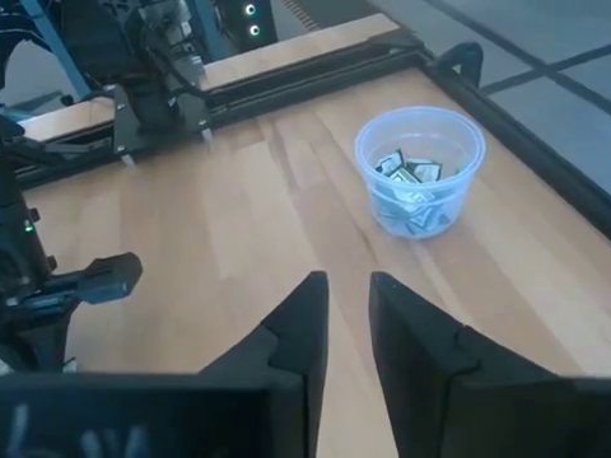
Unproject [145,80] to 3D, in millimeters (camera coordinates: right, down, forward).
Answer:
(-190, -177, 490)

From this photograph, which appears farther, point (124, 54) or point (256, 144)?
point (256, 144)

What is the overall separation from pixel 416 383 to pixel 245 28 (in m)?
2.61

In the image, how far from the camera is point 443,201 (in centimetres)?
34.2

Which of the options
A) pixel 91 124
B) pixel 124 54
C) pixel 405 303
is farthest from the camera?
pixel 91 124

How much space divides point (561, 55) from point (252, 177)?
218.6 centimetres

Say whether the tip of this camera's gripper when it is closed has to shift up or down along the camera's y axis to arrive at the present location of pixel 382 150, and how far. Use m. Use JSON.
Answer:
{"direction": "up", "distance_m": 0.093}

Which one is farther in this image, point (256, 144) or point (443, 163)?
point (256, 144)

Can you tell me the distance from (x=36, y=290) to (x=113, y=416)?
0.32m

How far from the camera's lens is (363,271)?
0.37m

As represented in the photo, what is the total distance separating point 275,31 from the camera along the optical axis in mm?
2486

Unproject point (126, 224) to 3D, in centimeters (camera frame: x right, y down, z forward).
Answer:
(-20.1, -0.5, 46.4)

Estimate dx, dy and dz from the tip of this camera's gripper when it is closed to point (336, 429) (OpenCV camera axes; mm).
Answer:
(10, 123, 181)

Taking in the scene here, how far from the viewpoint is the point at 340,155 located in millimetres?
482

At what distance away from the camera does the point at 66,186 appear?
0.53 metres

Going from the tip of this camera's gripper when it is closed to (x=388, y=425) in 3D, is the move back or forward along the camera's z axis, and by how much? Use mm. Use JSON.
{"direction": "forward", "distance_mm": 178}

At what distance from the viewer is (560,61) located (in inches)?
78.02

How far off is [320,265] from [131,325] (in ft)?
0.59

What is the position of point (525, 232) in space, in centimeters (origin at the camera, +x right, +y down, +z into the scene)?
(20.0, 0.3, 37.1)

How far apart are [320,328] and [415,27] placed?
8.974 feet

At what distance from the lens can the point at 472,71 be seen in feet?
1.80

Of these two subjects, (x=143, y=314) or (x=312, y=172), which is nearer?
(x=143, y=314)

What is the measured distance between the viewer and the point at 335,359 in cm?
32.4

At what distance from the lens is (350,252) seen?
39.0 cm

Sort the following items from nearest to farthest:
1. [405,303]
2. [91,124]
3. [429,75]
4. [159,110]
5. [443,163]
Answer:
[405,303]
[443,163]
[159,110]
[429,75]
[91,124]

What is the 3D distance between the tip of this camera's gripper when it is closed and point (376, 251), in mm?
281

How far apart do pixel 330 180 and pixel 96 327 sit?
0.903 ft
